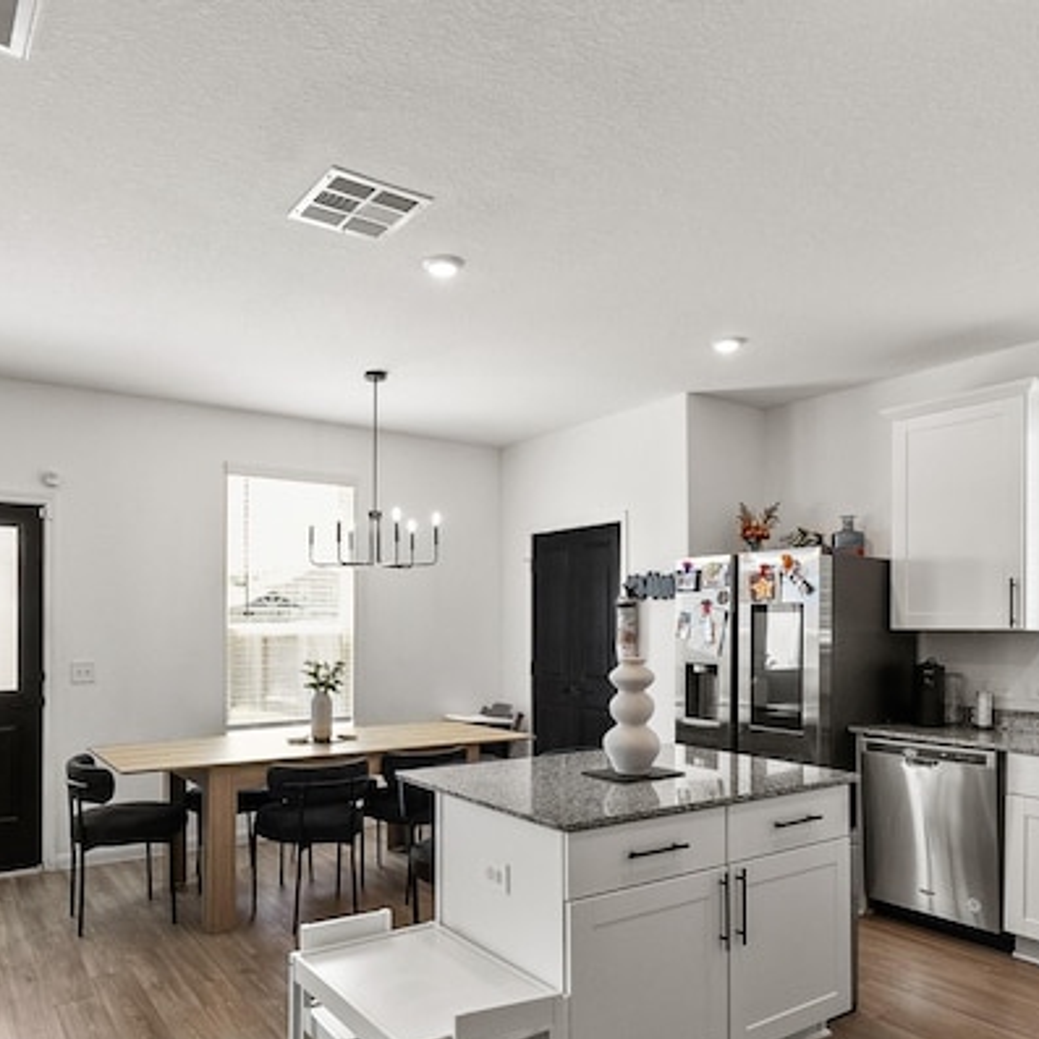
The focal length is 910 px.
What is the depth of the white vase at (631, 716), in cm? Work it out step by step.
Edge pixels: (623, 658), (635, 775)
True size ≈ 38.8 cm
Size in the image = √((635 − 623)² + (775 − 658)²) = 118 px
Distance from the camera = focal length × true size ÷ size in the image = 910 × 38.8 ÷ 118 = 299.2 cm
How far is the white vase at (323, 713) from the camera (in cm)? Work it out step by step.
Edge pixels: (321, 689), (321, 744)
True size ≈ 29.6 cm
Size in the image = 744 − 689 = 55 px
Distance from the camera = focal length × true size ÷ size in the image = 910 × 29.6 ÷ 55 = 489.7 cm
